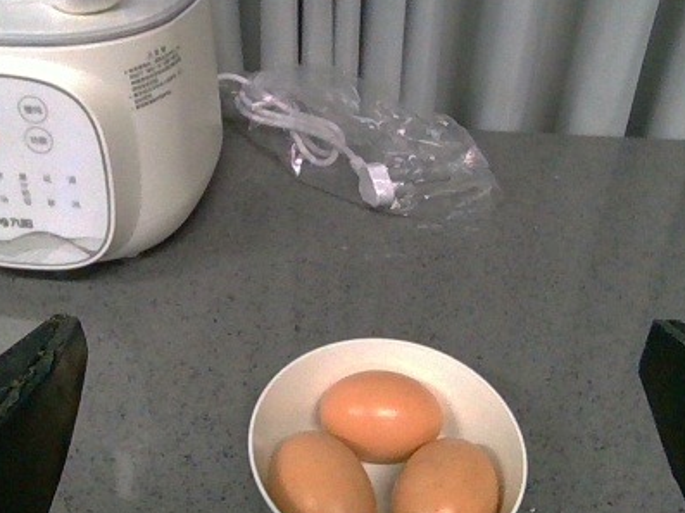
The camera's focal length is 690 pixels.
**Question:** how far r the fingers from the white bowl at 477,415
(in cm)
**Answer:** roughly 24.8 cm

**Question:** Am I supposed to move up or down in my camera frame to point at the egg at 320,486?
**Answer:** down

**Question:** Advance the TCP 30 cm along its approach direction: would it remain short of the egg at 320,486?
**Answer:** no

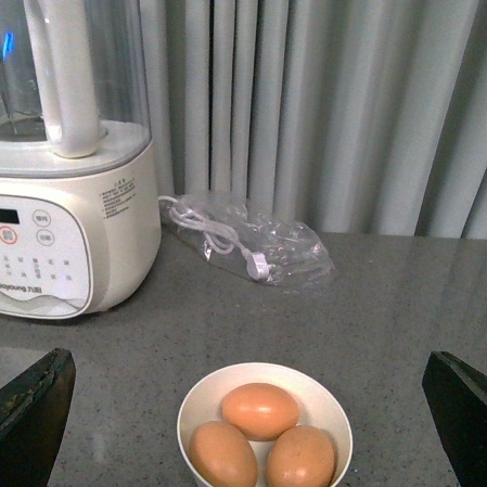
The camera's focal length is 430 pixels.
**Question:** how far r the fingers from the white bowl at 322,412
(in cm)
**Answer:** roughly 24.7 cm

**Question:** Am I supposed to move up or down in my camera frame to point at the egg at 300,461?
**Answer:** down

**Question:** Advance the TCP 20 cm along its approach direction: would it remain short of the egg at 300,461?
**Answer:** no

